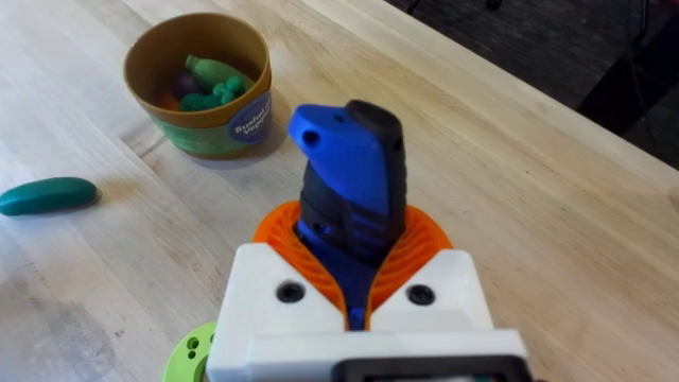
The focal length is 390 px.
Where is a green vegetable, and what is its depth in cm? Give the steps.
Position in the image: (55, 194)
Opposite edges: (45, 180), (50, 211)
Apparent span = √((50 − 45)² + (211 − 180)²) = 31 px
Actual span ≈ 3.2 cm
Depth = focal length × actual span ÷ apparent span = 390 × 3.2 ÷ 31 = 40.3 cm
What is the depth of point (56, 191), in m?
0.381
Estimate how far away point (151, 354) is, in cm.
34.1
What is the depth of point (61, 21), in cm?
52.9
